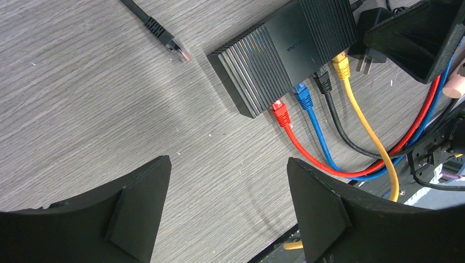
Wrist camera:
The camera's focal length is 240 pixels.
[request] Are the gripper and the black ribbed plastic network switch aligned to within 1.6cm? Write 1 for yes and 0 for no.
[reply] 0
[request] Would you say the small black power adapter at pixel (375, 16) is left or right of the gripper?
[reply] right
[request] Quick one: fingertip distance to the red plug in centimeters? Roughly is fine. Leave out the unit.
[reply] 11
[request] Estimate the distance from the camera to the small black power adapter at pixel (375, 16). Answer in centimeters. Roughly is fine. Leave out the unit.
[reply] 24
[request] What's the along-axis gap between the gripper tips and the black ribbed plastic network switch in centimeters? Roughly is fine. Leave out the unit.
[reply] 10
